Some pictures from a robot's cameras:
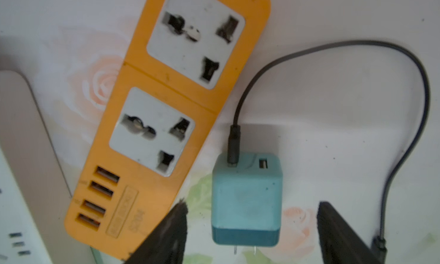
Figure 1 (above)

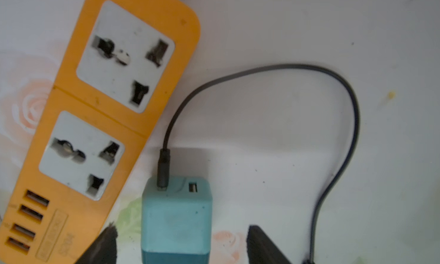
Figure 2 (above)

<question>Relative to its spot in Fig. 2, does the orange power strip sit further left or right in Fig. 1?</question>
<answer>Right.</answer>
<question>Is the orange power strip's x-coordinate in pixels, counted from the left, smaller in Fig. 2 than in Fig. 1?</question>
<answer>Yes.</answer>
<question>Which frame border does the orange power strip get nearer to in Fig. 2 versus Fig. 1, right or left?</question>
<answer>Left.</answer>
